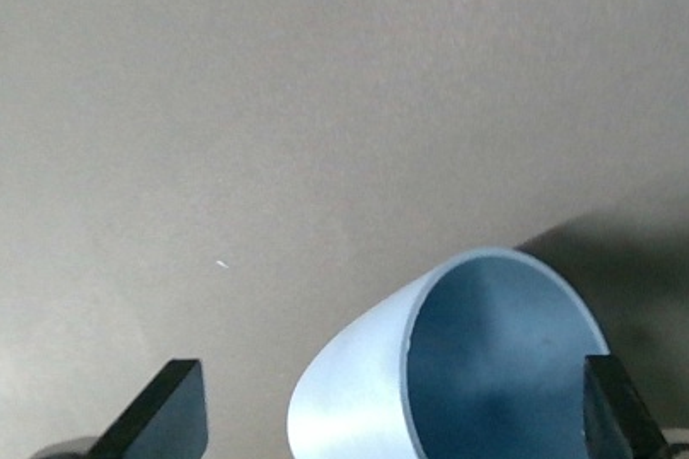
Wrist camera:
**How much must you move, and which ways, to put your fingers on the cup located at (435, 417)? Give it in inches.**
0.4 in to the right; 1.3 in down; 2.2 in forward.

